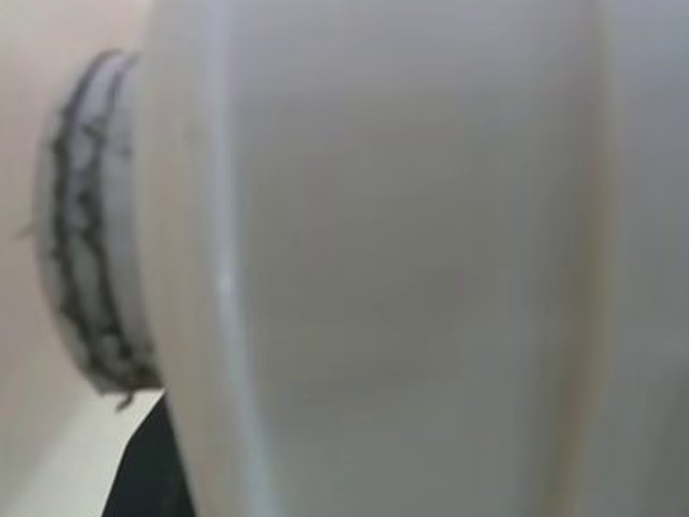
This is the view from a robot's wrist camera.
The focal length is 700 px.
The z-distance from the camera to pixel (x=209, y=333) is 5 centimeters.
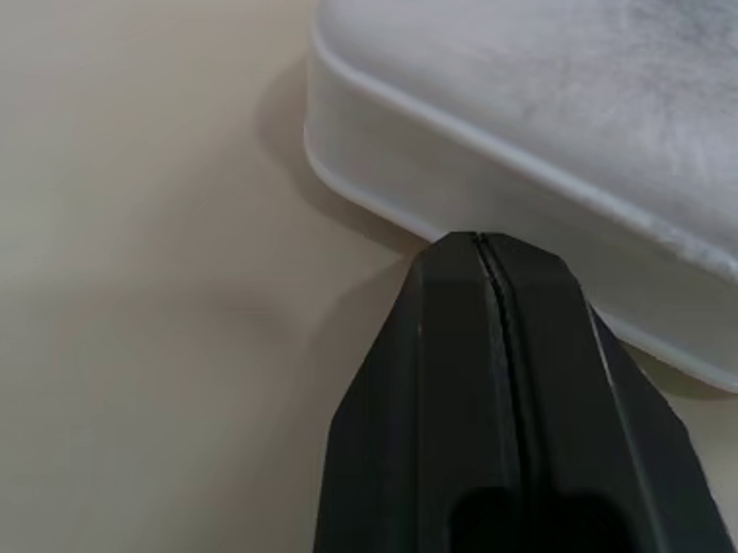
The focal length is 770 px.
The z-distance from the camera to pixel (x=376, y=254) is 11 centimeters.
